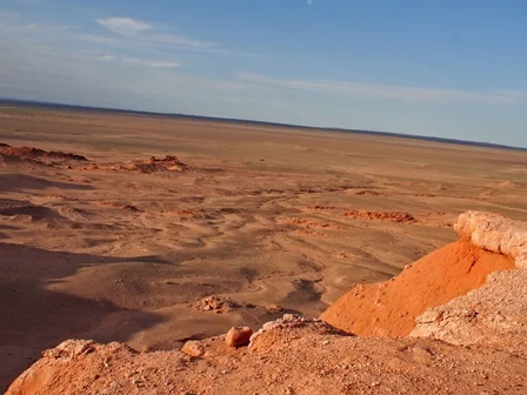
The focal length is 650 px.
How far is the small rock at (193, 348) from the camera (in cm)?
486.3
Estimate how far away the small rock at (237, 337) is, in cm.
494.1
